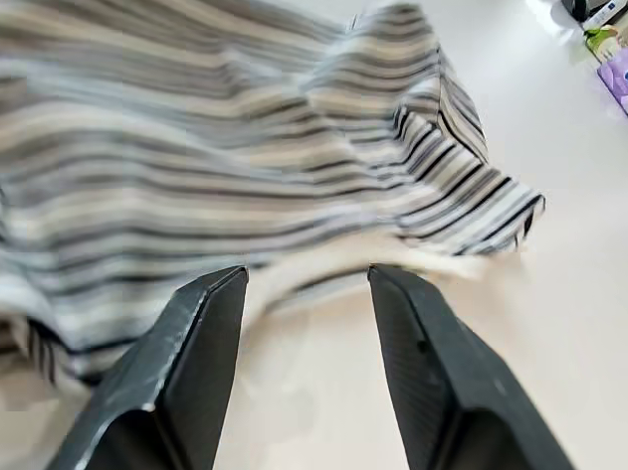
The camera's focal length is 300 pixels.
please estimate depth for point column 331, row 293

About 158 mm.

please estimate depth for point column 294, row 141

About 204 mm.

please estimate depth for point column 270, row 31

About 252 mm.

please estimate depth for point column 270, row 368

About 132 mm.

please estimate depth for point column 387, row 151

About 237 mm.

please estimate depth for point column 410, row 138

About 242 mm.

